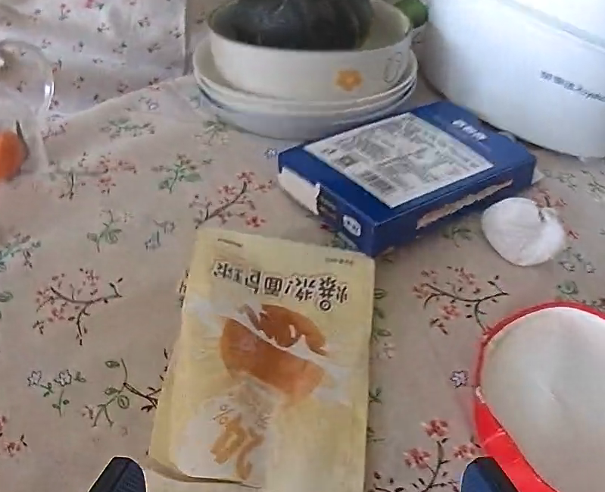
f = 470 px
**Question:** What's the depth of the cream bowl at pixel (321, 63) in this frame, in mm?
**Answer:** It's roughly 279 millimeters from the lens.

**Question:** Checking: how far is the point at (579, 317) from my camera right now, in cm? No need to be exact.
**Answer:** Estimated at 22 centimeters.

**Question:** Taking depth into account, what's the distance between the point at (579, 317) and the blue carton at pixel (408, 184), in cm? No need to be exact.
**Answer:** I'd say 12 centimeters.

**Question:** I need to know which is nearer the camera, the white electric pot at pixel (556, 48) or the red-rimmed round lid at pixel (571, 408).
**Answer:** It's the red-rimmed round lid.

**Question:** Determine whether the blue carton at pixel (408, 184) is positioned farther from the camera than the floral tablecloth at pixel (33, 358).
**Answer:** yes

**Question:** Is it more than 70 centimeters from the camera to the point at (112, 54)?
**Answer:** no

